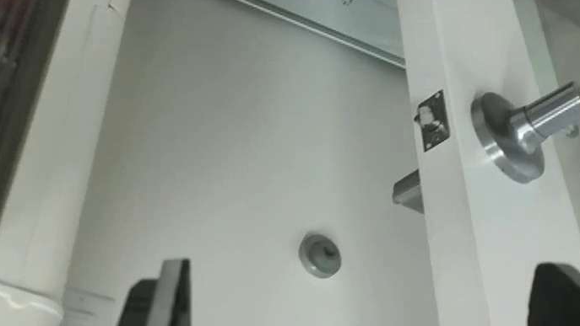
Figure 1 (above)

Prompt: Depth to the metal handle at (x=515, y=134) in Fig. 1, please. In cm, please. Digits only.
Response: 58.7

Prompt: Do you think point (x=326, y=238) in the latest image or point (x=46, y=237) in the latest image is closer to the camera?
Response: point (x=46, y=237) in the latest image

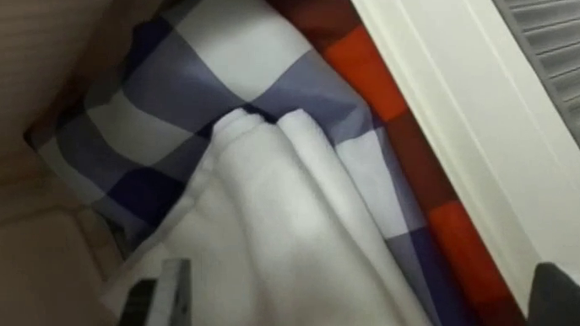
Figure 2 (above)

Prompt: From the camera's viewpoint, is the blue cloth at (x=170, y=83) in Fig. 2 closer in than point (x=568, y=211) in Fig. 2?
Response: No.

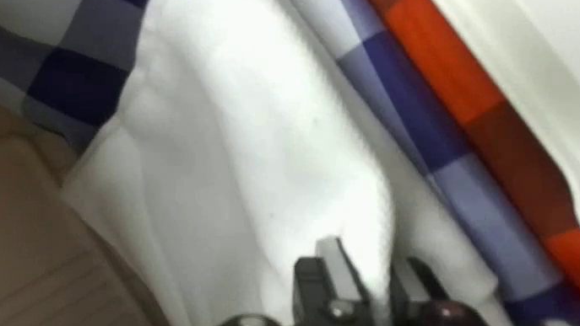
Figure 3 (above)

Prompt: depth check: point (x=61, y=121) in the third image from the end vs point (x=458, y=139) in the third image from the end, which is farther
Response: point (x=458, y=139) in the third image from the end

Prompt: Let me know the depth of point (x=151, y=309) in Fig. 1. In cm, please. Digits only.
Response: 12.7

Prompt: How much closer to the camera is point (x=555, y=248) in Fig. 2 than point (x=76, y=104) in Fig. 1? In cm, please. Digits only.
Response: 11.7

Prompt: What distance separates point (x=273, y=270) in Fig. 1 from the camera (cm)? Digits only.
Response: 66.9

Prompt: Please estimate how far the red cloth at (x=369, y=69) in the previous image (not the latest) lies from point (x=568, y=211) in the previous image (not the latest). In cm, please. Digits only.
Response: 9.3

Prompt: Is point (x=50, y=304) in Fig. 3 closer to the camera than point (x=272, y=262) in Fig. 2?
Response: No.

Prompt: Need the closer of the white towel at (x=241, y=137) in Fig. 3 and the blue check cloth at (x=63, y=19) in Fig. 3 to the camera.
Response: white towel

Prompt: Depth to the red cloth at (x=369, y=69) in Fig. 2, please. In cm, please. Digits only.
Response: 26.2

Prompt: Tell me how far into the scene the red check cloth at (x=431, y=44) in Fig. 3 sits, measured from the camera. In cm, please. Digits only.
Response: 18.2

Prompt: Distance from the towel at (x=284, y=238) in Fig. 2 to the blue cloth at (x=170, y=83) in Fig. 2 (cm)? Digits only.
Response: 8.7

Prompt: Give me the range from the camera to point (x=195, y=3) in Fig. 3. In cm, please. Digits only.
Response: 20.2

